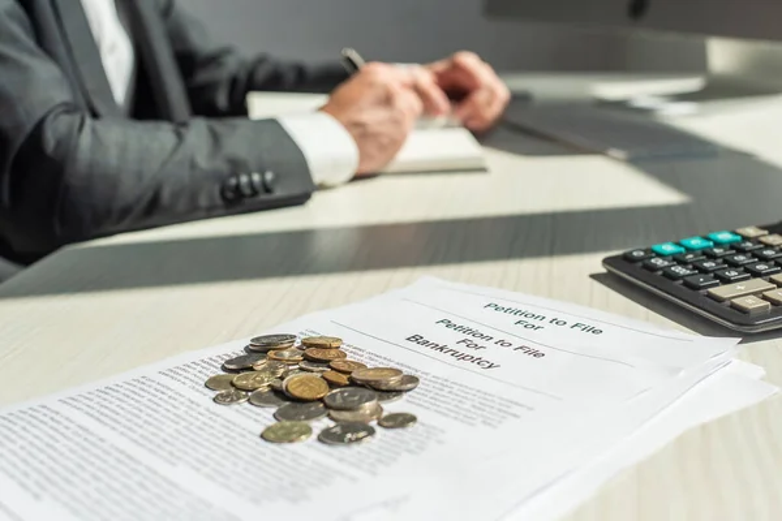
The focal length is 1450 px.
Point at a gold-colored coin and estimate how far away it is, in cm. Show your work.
Position in the image: (287, 433)
Opposite edges: (261, 434), (312, 430)
Span in pixels = √((312 - 261)² + (434 - 430)²) = 51 px
Physical span ≈ 2.3 cm
Depth = focal length × physical span / span in pixels = 1450 × 2.3 / 51 = 65.4 cm
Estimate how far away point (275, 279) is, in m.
0.883
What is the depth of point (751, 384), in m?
0.700
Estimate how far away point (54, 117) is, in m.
1.060
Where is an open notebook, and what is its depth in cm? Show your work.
Position in the image: (415, 150)
Opposite edges: (248, 98), (485, 163)
Span in pixels = √((485 - 248)² + (163 - 98)²) = 246 px
Physical span ≈ 21.5 cm
Depth = focal length × physical span / span in pixels = 1450 × 21.5 / 246 = 126.7 cm
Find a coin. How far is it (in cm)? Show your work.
Position in the image: (347, 434)
Opposite edges: (318, 436), (374, 430)
Span in pixels = √((374 - 318)² + (436 - 430)²) = 56 px
Physical span ≈ 2.5 cm
Depth = focal length × physical span / span in pixels = 1450 × 2.5 / 56 = 64.7 cm
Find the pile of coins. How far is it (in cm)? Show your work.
Position in the image: (313, 390)
Opposite edges: (211, 377), (415, 418)
Span in pixels = √((415 - 211)² + (418 - 377)²) = 208 px
Physical span ≈ 9.9 cm
Depth = focal length × physical span / span in pixels = 1450 × 9.9 / 208 = 69.0 cm
